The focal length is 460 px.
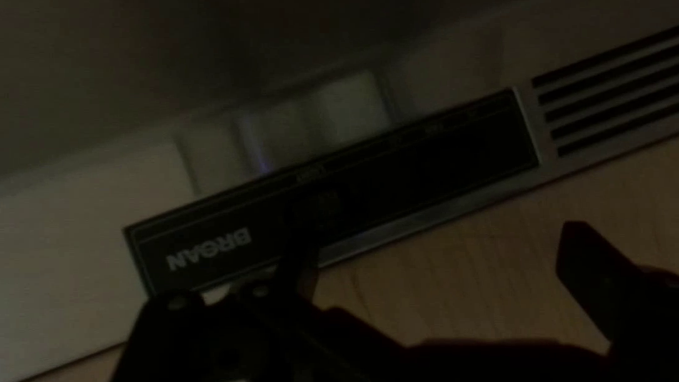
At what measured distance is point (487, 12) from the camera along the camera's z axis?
6.29 inches

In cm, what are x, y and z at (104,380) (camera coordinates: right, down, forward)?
(-8.2, 6.6, 16.2)

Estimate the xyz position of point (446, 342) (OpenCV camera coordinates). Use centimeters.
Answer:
(3.9, 5.5, 16.6)

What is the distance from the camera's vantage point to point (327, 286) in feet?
0.537

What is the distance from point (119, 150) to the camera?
0.157 meters

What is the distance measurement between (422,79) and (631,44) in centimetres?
7.7

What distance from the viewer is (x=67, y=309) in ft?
0.520

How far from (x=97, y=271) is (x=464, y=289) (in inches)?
5.05

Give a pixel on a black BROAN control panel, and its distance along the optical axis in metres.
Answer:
(208, 249), 0.159 metres

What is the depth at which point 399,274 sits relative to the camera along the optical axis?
164 millimetres

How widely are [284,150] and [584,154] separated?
0.107 m

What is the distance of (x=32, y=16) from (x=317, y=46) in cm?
9.3

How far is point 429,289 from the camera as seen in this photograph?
0.165 m

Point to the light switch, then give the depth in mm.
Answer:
[319,209], 160 mm

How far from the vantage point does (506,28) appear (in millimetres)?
161

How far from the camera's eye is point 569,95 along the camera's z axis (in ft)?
0.533
